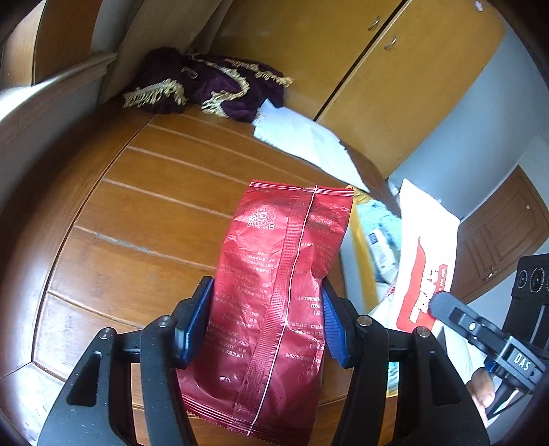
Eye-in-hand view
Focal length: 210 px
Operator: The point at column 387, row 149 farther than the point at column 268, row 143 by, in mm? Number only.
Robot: 310
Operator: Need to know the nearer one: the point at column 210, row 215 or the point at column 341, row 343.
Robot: point at column 341, row 343
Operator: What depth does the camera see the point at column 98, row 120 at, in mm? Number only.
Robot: 211
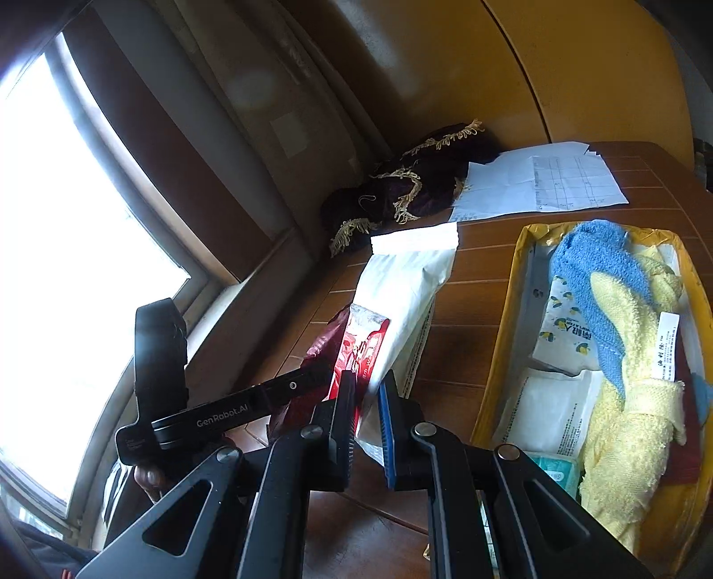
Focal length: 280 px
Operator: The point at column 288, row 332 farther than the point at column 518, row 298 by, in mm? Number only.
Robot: 237
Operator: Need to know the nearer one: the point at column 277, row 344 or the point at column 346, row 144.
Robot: point at column 277, row 344
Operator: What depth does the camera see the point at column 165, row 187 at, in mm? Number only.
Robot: 333
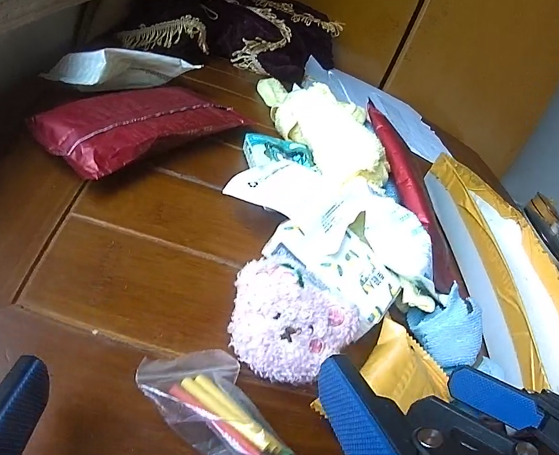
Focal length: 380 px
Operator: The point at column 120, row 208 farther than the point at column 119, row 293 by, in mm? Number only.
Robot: 39
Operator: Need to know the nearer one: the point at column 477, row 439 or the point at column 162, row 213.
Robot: point at column 477, row 439
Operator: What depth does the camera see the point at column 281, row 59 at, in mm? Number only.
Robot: 491
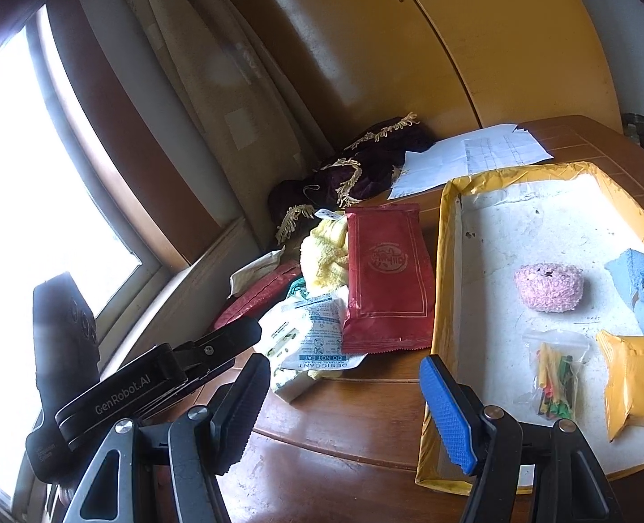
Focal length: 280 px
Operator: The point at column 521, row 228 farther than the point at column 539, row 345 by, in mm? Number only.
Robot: 88
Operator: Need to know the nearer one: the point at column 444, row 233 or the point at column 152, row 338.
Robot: point at column 444, row 233
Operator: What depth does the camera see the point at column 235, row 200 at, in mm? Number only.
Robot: 559
